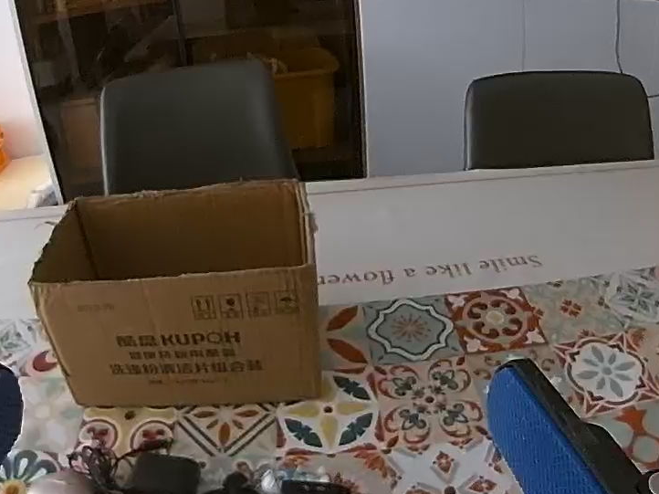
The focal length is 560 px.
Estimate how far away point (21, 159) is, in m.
1.812
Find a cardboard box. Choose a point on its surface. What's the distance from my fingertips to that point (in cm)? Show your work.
Where the fingertips would meet: at (258, 360), depth ~ 12.9 cm
Cardboard box: at (183, 308), depth ~ 42.5 cm
Ahead = object depth - fingertip depth = 42.5 - 12.9 = 29.6 cm
Right of the fingertips ~ -5.6 cm
Down from the fingertips ~ 4.2 cm
Straight-line distance = sqrt(ahead**2 + right**2 + down**2) = sqrt(29.6**2 + (-5.6)**2 + 4.2**2) = 30.4 cm
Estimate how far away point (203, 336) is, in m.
0.439
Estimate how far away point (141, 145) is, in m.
1.149
